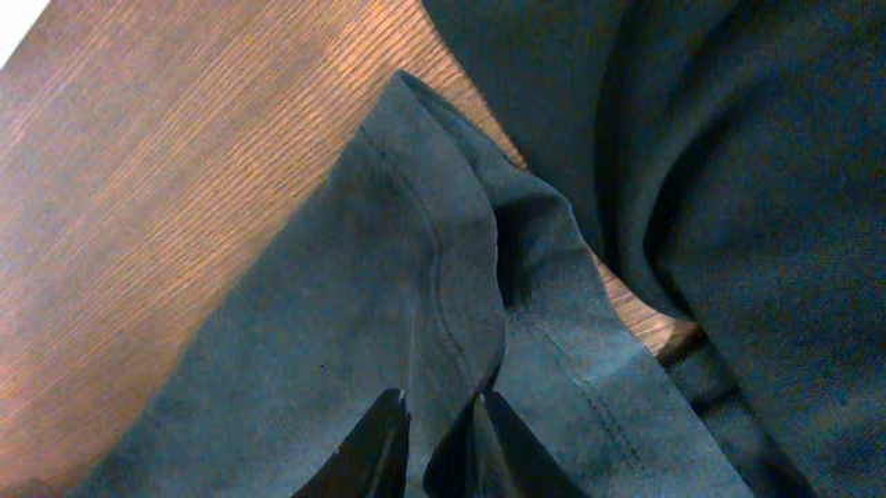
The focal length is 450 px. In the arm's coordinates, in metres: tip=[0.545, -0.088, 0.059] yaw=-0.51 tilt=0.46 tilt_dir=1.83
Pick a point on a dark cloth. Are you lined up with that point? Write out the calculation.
Dark cloth: at (690, 111)
Where the gripper would land: (493, 341)
Gap right in the picture ≈ 0.052 m
Gap up in the picture ≈ 0.068 m
Picture right, in the arm's axes = (cos(yaw), sin(yaw)) = (cos(-0.51), sin(-0.51)) = (0.873, -0.488)
Picture up, in the arm's axes = (-sin(yaw), cos(yaw)) = (0.488, 0.873)
Move = gap right · picture right + gap up · picture up = 0.052 · (0.873, -0.488) + 0.068 · (0.488, 0.873) = (0.079, 0.034) m
Goal = tip + move = (0.545, -0.088) + (0.079, 0.034) = (0.624, -0.054) m
Length of the move = √(0.079² + 0.034²) = 0.086 m
Lined up (within 0.02 m)? 0.086 ≥ 0.02, so no
